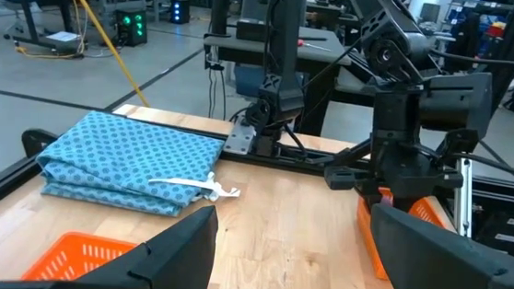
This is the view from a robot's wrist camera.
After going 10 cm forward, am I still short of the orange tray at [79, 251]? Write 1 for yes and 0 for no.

1

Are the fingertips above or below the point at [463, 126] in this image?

Below

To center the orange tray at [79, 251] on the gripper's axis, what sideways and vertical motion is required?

Left 22.9 cm, down 15.9 cm

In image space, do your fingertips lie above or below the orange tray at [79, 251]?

Above

